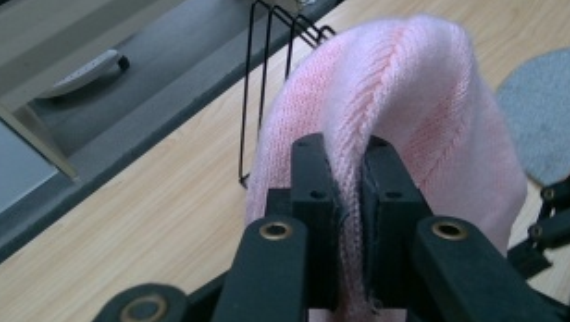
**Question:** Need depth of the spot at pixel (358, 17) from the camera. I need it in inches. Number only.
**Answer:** 23.8

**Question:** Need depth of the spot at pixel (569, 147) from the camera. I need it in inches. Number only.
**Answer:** 14.6

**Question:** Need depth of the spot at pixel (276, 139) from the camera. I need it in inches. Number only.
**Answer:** 4.9

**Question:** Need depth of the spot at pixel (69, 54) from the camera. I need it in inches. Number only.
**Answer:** 50.6

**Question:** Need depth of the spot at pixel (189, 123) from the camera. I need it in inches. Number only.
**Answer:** 21.8

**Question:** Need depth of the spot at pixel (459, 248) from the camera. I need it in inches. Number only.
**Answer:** 2.6

